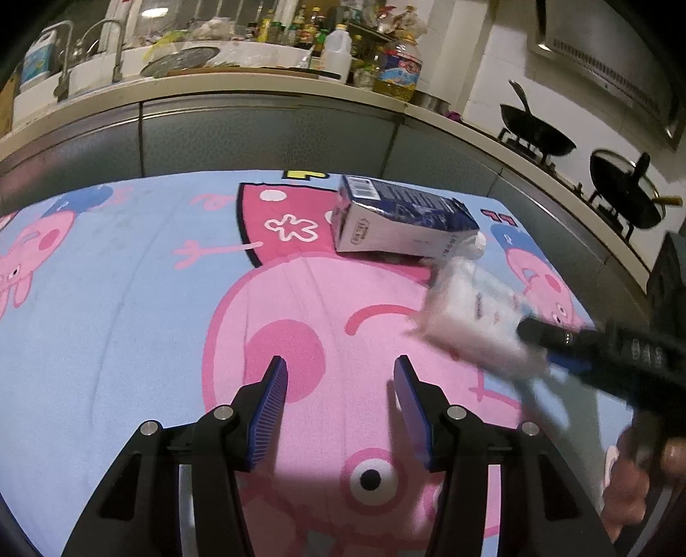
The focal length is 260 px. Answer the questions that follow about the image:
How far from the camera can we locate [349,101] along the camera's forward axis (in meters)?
0.591

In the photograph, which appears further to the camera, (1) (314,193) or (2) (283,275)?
(1) (314,193)

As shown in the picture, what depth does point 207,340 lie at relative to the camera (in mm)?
129

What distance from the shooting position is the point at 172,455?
60 millimetres

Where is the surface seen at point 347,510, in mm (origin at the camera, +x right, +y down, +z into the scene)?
(4, 97, 89)

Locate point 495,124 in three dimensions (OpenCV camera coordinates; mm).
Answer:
(719, -781, 864)

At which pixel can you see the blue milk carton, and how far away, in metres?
(399, 221), 0.178 metres

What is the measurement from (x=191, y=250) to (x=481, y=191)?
0.727m

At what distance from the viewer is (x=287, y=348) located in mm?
139

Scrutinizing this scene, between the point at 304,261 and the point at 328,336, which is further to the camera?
the point at 304,261

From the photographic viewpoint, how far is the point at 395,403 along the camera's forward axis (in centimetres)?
13.1

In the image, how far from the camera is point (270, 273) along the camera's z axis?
0.565 ft

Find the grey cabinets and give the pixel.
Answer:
(257,137)

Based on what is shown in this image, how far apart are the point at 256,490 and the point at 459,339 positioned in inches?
5.54

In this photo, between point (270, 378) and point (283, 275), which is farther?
point (283, 275)

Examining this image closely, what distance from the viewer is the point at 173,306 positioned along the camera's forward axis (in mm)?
137

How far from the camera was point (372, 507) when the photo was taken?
0.299 ft

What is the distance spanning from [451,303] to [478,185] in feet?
2.147

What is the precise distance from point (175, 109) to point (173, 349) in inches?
20.77
